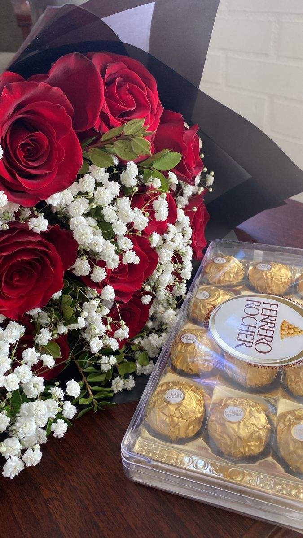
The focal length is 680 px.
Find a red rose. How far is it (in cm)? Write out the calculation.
Pixel: (126, 92)
Edges: (106, 52), (149, 129)
Span in pixels = √((149 − 106)² + (129 − 52)²) = 88 px
True span ≈ 5.3 cm
Distance = focal length × true span ÷ span in pixels = 680 × 5.3 ÷ 88 = 41.0 cm
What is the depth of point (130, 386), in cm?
43.0
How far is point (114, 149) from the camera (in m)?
0.371
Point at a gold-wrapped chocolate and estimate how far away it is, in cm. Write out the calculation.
Pixel: (176, 410)
Edges: (161, 435), (192, 384)
Span in pixels = √((192 − 161)² + (435 − 384)²) = 60 px
True span ≈ 3.3 cm
Distance = focal length × true span ÷ span in pixels = 680 × 3.3 ÷ 60 = 37.4 cm
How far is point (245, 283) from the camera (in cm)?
47.1
